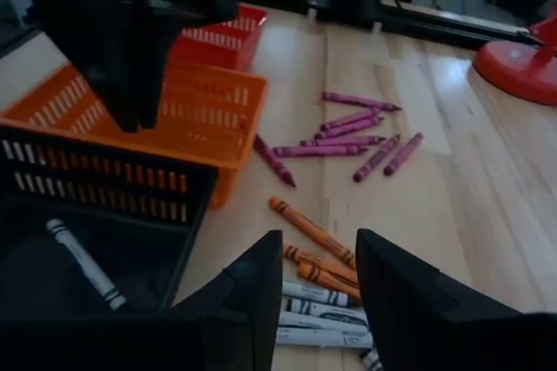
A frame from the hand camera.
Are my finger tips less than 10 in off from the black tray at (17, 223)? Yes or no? Yes.
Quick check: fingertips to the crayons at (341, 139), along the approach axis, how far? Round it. Around 0.22 m to go.
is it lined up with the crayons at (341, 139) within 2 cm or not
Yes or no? No.
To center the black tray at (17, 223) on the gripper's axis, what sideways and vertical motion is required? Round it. Go 0.18 m left and 0.04 m down.
